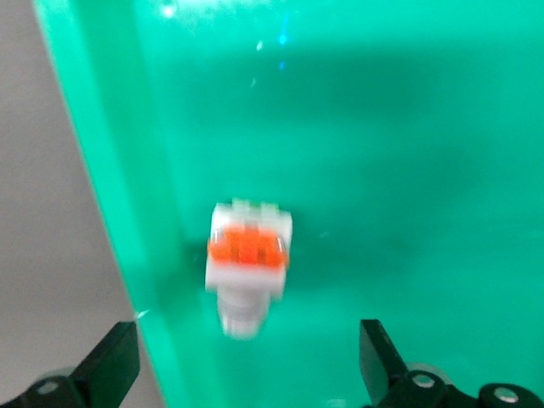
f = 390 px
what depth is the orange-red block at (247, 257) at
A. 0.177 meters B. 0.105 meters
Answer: A
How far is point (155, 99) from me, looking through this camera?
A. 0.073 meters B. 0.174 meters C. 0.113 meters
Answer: B
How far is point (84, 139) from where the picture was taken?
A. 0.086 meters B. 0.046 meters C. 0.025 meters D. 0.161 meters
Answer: D
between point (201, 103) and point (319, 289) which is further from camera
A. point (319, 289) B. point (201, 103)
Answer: A
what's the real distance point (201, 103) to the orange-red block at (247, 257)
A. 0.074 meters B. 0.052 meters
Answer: A
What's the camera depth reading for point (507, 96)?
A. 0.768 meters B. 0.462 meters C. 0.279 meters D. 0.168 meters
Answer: D
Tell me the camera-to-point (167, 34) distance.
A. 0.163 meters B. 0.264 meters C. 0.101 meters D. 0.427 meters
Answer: A
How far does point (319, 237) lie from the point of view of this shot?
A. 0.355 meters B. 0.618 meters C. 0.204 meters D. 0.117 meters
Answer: C
